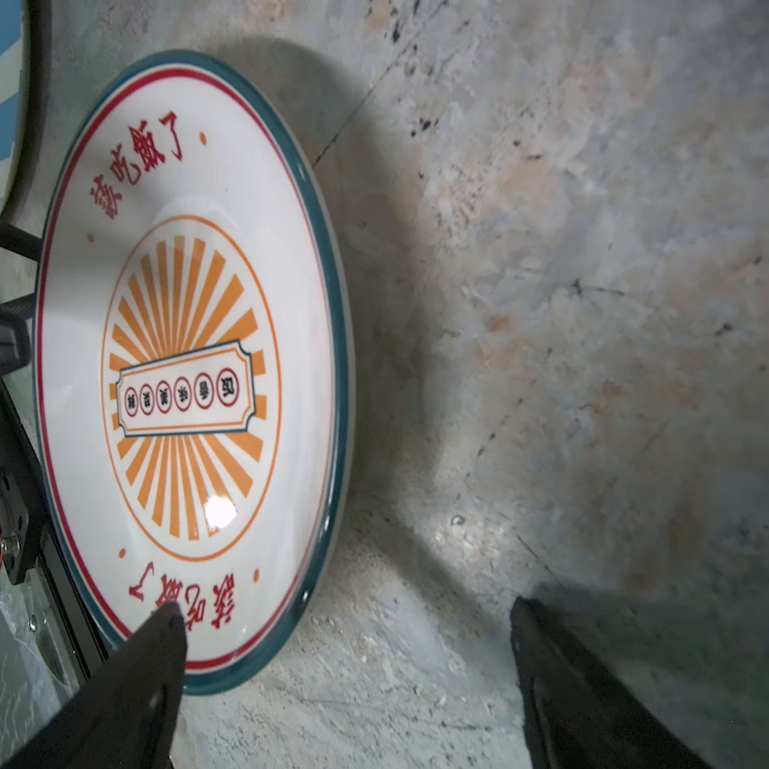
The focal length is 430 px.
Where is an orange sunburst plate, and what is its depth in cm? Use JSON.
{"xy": [193, 373], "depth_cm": 15.9}
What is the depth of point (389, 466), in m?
0.12
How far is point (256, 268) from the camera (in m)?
0.13
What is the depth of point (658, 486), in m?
0.08
